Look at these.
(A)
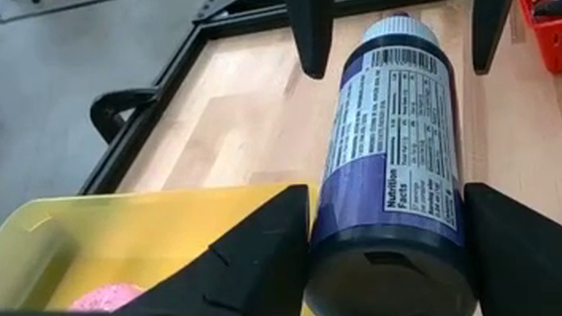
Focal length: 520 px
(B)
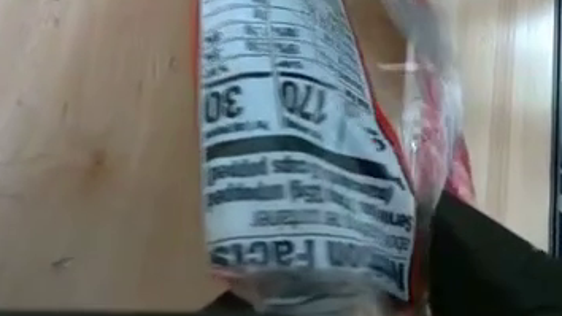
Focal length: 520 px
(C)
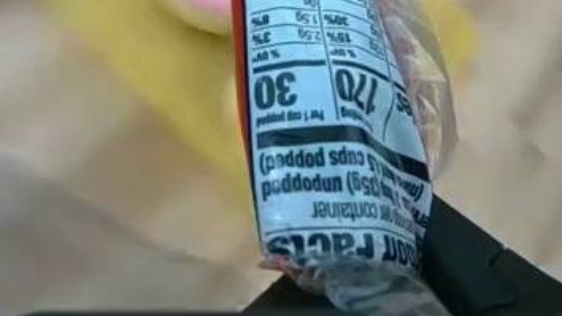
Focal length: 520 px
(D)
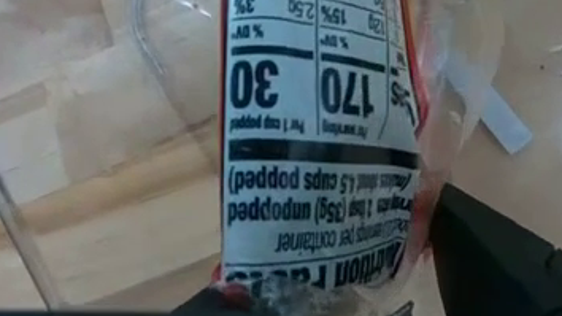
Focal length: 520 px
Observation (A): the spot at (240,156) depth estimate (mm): 471
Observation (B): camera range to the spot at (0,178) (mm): 96
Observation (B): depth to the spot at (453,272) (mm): 80
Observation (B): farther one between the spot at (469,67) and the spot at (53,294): spot at (469,67)
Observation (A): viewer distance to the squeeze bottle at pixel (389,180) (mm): 99
